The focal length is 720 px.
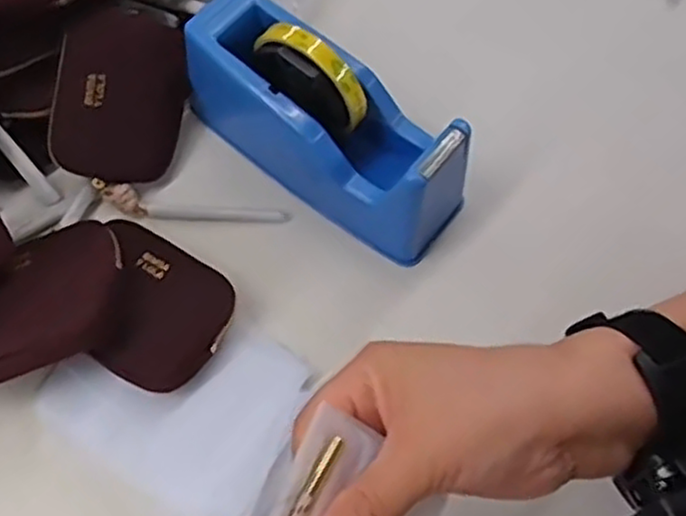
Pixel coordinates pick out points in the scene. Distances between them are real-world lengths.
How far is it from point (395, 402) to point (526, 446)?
5.2 centimetres

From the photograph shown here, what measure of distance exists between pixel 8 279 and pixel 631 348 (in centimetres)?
33.3

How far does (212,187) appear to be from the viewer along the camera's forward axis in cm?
50.4

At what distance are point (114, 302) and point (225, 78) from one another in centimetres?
15.8

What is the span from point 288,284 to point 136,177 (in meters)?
0.131

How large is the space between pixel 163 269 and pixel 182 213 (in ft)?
0.196

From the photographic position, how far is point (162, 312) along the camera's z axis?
1.417ft

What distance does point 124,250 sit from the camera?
44.5 cm

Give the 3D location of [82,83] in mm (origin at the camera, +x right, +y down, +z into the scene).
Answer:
(-177, -118, 465)

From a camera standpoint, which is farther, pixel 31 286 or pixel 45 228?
pixel 45 228

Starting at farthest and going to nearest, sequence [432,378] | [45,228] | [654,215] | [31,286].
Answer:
1. [654,215]
2. [45,228]
3. [31,286]
4. [432,378]

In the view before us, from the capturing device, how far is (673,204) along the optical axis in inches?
33.10

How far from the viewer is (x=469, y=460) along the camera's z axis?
28.7cm

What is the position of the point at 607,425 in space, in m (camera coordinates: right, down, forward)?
(0.101, 0.062, 0.293)

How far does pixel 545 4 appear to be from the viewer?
2.215 feet

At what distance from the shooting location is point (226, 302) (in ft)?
1.467

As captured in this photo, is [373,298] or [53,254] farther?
[373,298]

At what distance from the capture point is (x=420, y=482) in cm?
28.6

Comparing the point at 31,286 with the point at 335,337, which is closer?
the point at 31,286

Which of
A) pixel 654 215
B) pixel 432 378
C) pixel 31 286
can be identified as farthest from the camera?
pixel 654 215

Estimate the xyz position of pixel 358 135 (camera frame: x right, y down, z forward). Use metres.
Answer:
(0.009, -0.084, 0.480)

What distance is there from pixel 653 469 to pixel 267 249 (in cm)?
26.7

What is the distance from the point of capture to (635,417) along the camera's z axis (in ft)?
0.974
